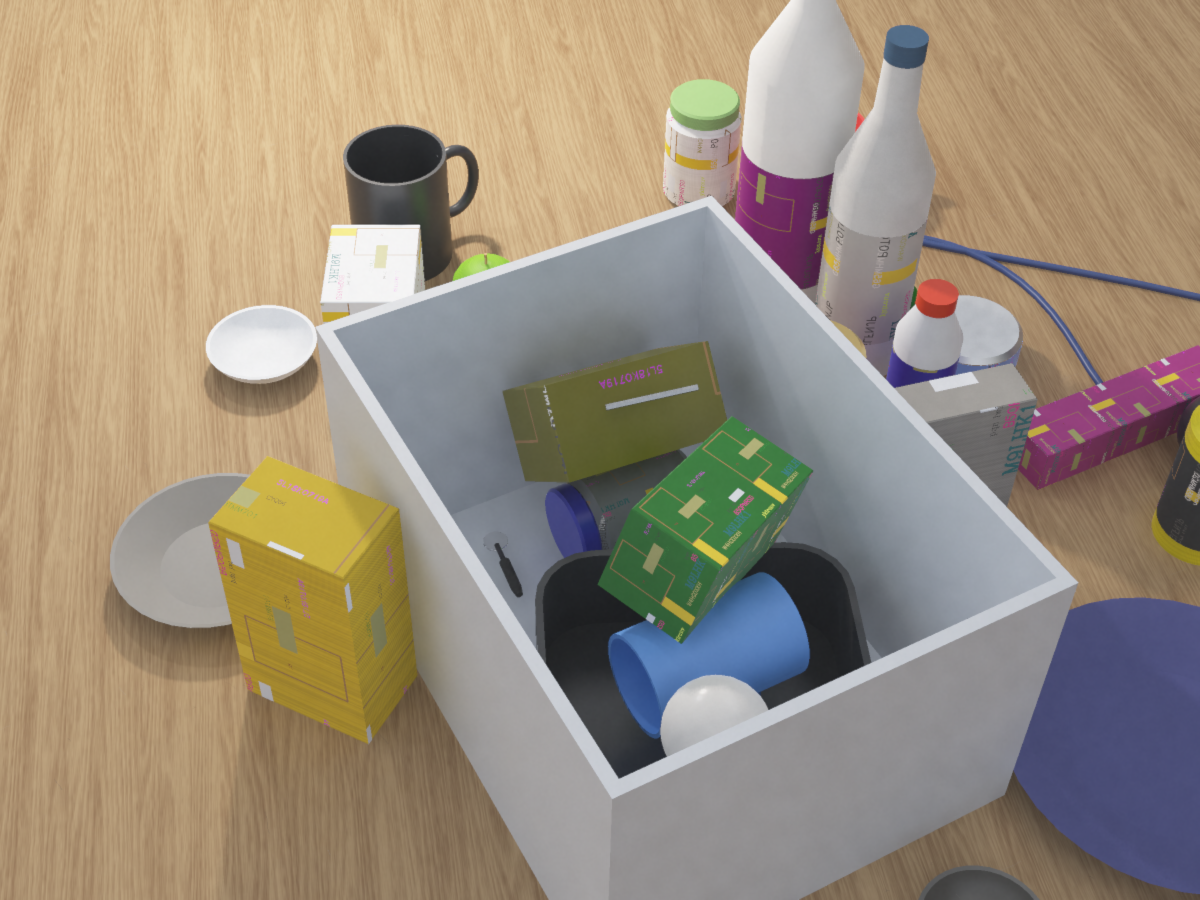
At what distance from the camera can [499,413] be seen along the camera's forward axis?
1.209 metres

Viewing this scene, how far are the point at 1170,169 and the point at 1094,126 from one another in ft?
0.294

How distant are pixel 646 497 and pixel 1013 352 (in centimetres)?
46.0

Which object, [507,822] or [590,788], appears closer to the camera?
[590,788]

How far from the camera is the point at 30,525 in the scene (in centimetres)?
124.8

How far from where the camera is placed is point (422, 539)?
101.3 centimetres

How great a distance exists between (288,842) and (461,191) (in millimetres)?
685

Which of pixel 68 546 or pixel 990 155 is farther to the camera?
pixel 990 155

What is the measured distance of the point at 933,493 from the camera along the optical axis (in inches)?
40.55

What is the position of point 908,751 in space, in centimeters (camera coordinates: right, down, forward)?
(18.1, 17.7, 97.6)

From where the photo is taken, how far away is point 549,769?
928 mm

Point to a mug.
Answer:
[411,199]

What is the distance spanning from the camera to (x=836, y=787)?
960 millimetres

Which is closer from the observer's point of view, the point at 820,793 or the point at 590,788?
the point at 590,788

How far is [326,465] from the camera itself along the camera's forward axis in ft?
4.249

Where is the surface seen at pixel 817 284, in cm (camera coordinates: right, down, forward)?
(18.2, -13.8, 139.1)

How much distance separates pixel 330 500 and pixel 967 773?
43.3cm

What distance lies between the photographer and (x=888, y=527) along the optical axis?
43.16 inches
